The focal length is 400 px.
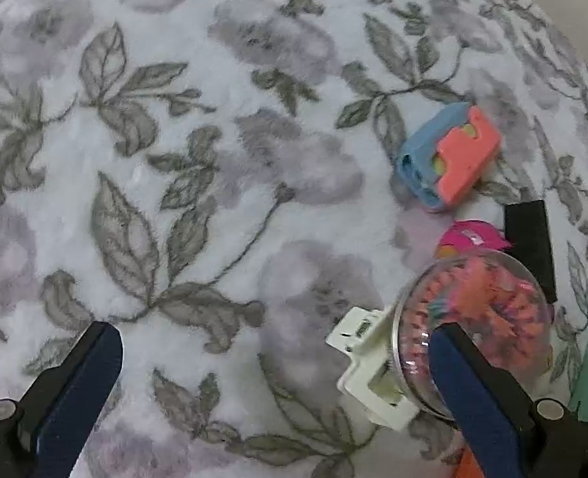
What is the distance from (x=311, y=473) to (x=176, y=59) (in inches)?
8.56

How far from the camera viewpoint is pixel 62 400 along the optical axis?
0.07 m

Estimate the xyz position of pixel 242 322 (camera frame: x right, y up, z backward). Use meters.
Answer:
(-0.022, -0.037, -0.172)

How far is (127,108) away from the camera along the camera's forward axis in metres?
0.18

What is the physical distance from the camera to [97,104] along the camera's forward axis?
17.2cm

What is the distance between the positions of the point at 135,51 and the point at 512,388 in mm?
216

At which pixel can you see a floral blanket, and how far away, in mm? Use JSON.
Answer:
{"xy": [27, 134], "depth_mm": 159}

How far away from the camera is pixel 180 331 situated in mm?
164

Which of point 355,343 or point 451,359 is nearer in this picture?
point 451,359

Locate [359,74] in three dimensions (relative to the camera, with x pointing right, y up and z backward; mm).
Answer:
(39, 96, -219)

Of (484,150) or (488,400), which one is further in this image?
(484,150)

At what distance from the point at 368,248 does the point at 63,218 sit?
0.477 feet

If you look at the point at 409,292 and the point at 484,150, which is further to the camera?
the point at 484,150

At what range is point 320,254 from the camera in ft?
0.62

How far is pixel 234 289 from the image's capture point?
6.86 inches

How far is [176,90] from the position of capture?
0.18m

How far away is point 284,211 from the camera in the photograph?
0.19m

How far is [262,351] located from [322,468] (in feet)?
0.21
